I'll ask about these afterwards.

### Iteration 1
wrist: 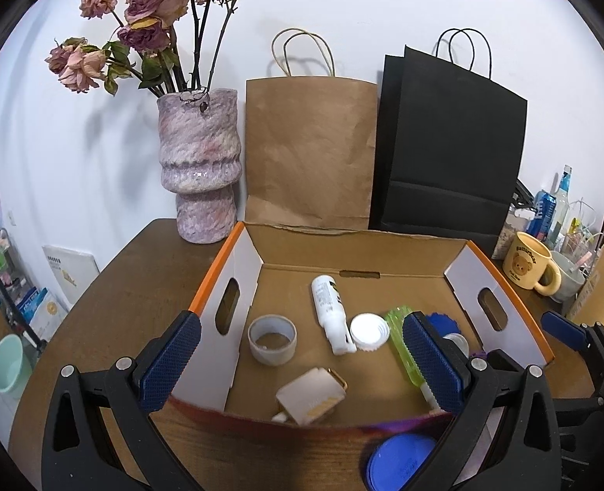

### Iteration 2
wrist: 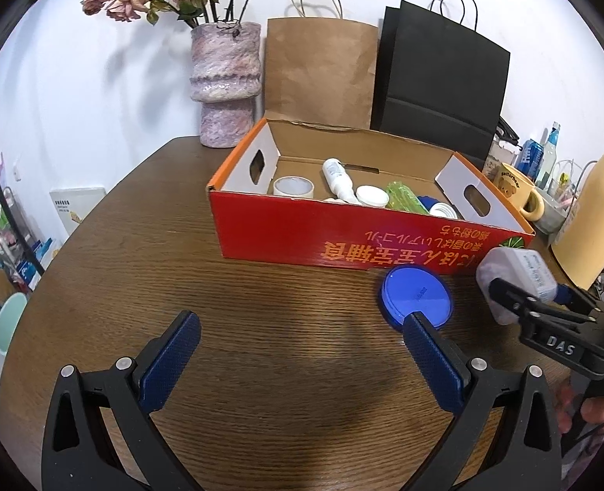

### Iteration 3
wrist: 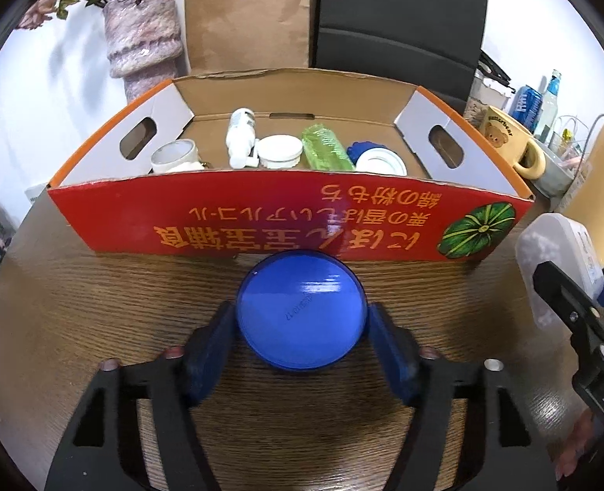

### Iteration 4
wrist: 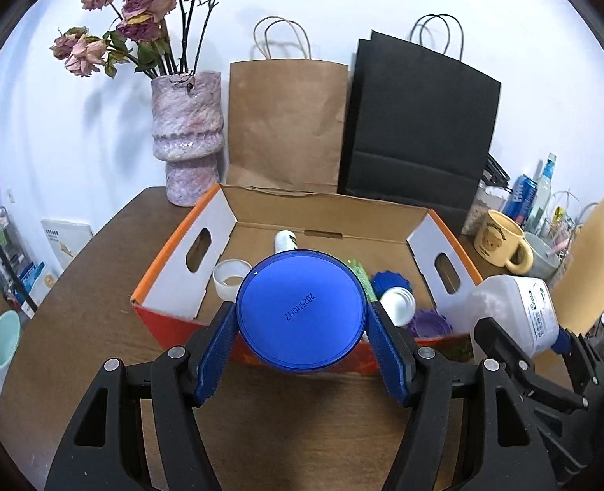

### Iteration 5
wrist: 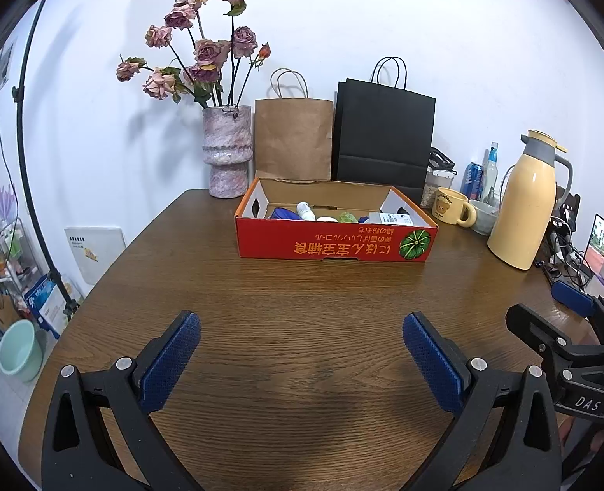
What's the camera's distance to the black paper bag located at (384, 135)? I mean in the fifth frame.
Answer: Approximately 20.7 inches
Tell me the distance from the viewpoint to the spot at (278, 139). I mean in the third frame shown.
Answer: Approximately 8.0 inches
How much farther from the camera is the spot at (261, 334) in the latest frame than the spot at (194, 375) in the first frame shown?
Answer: 4.4 inches
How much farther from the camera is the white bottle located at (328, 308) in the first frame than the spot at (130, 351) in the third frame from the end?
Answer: 5.1 inches
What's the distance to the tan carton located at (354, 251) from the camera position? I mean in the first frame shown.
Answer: Approximately 12.1 inches
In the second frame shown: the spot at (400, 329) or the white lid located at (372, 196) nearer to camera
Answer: The spot at (400, 329)
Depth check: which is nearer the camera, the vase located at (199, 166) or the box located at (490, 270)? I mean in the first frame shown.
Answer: The box
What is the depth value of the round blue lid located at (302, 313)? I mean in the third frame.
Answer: Approximately 4.4 inches
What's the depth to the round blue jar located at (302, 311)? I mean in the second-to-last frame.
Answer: Approximately 4.4 inches
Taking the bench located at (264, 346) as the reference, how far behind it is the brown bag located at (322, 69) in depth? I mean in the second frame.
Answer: Approximately 7.3 inches
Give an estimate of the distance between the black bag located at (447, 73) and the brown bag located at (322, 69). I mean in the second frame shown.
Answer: Approximately 8.8 inches
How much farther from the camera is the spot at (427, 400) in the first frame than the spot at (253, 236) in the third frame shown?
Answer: 1.5 inches
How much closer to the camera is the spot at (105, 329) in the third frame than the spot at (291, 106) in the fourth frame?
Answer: 9.1 inches
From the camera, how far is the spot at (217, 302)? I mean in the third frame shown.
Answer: Approximately 5.1 inches
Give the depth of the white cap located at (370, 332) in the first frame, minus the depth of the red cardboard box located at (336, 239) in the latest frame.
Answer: -5.2 inches
